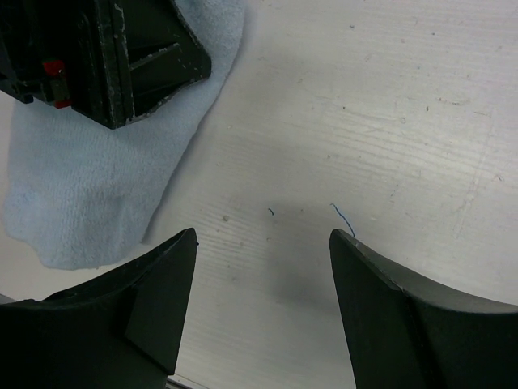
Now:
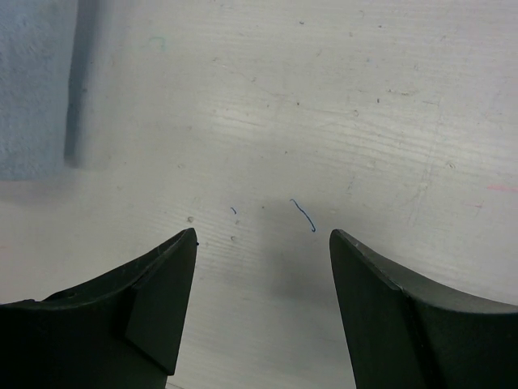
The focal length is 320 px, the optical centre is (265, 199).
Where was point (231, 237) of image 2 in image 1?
[267, 238]
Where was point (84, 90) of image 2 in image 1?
hidden
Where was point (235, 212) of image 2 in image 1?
[272, 214]
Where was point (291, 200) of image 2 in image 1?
[331, 205]
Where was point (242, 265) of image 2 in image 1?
[277, 267]
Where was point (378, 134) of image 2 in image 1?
[425, 143]
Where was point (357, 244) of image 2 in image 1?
on the gripper
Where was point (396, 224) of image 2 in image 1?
[439, 235]
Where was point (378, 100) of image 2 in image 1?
[427, 109]
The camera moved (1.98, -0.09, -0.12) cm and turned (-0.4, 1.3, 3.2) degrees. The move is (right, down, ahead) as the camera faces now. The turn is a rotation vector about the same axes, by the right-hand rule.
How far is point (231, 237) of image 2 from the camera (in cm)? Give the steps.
In image 1: (267, 238)
Lens distortion: small
With the camera's turn undone = (267, 238) rotated by (0.4, -1.3, -3.2) degrees = (262, 236)
Parallax in x = 262 − 231 = 31 px
Pixels from centre = 262 − 265 = -3 px
Depth = (focal length × move right − pixels from centre × move ahead) / parallax = (320 × 1.98 − (-3) × (-0.12)) / 31 = (633.6 − 0.36) / 31 = 633.24 / 31 = 20.4 cm
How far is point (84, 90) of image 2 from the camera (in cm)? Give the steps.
In image 1: hidden, so can't triangulate
Depth by eye ≈ 22.7 cm
